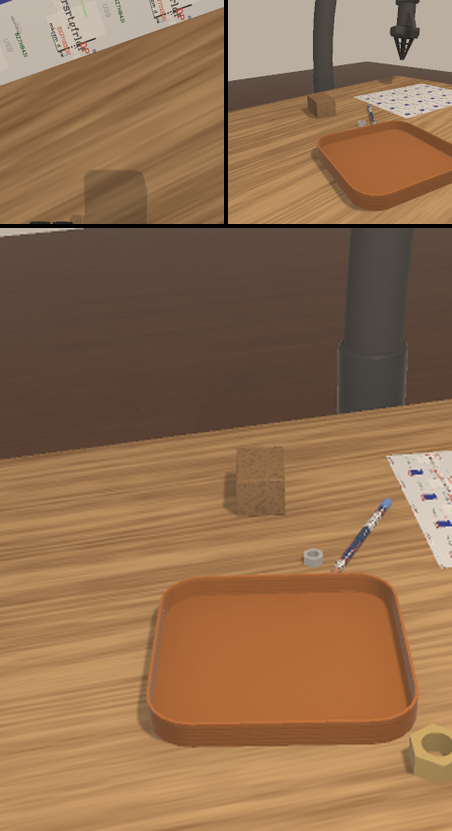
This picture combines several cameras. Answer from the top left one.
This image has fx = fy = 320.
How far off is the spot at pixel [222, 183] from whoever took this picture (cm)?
19.0 cm
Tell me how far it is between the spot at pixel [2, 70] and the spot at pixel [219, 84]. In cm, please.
11.3 cm
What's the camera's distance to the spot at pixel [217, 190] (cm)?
19.1 cm
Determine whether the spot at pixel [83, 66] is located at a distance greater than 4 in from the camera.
Yes
